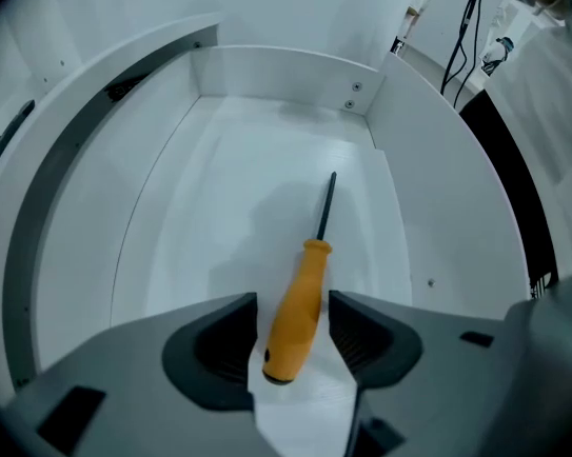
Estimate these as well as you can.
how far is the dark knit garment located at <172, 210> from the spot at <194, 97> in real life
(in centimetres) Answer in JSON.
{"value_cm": null}

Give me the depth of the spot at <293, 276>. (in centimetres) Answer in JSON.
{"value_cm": 12.4}

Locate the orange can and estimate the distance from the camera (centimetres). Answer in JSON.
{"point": null, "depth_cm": null}

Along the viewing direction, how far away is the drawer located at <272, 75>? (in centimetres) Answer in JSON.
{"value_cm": 18.2}

